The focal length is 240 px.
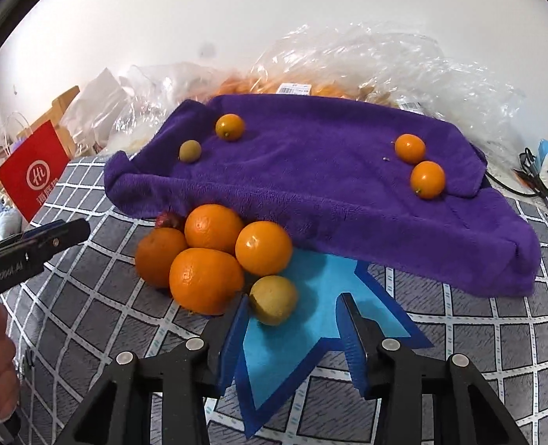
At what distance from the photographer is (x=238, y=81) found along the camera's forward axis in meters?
0.370

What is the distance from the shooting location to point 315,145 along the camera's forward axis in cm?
24.3

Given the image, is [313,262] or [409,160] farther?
[409,160]

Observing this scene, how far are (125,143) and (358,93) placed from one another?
1.194 feet

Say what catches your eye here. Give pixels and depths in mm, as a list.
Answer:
- small red fruit (169, 220): 166 mm
- blue star-shaped mat (288, 354): 113 mm
- purple towel (326, 190): 191 mm
- yellow-green fruit (272, 299): 112 mm

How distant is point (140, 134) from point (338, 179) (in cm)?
30.2

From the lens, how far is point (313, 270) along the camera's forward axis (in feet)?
0.483

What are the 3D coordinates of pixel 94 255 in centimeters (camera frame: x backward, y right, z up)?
(-17.0, -16.0, -2.6)

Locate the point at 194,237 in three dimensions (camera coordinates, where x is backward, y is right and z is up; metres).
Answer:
(-0.138, -0.047, -0.009)

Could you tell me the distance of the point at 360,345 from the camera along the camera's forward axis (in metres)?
0.071

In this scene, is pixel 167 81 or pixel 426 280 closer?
pixel 426 280

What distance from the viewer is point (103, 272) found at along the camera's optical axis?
15.9cm

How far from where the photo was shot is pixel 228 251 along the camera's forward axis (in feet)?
0.455

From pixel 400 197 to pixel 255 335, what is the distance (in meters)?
0.153

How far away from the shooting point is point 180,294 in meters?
0.115

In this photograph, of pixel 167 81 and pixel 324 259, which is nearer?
pixel 324 259

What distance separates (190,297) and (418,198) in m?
0.186

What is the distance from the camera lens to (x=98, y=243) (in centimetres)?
17.9
